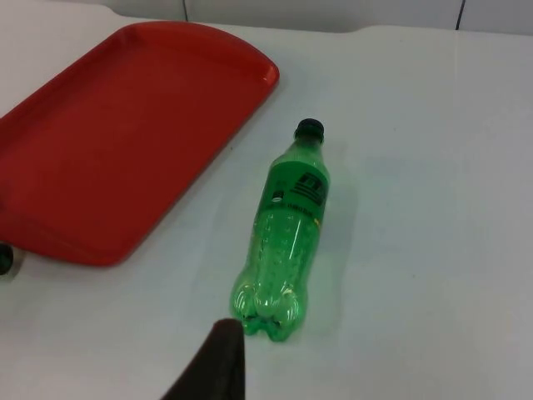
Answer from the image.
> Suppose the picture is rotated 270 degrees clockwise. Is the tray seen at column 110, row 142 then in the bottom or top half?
bottom
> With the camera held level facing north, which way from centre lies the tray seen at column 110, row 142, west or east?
west
